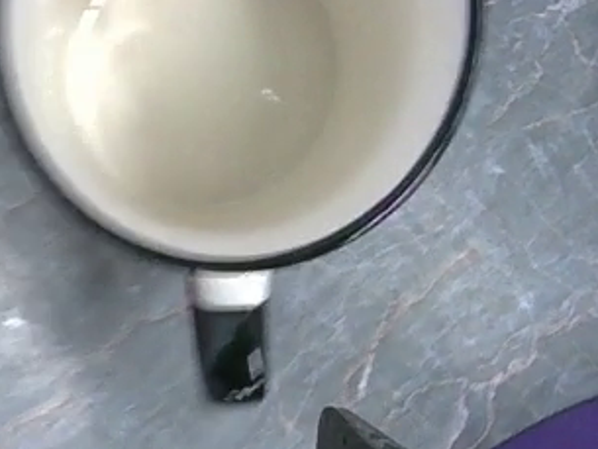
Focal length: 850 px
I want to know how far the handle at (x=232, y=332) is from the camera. 6.7 inches.
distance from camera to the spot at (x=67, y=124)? 6.0 inches.
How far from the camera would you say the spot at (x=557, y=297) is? 11.1 inches.
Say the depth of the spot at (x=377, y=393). 10.8 inches.
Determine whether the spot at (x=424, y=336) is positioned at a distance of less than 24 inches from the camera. Yes.
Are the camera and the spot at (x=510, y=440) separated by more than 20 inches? No.
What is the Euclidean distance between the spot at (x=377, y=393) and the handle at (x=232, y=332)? 4.5 inches.
